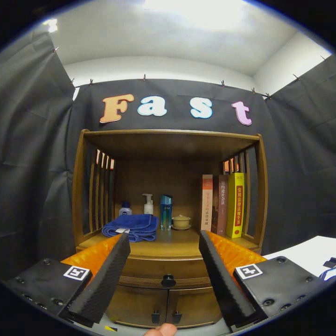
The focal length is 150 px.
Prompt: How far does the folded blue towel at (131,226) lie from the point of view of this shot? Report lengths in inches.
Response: Approximately 21.0 in.

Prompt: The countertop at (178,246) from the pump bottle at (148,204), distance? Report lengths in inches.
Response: Approximately 13.2 in.

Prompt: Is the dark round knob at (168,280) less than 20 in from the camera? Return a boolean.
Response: True

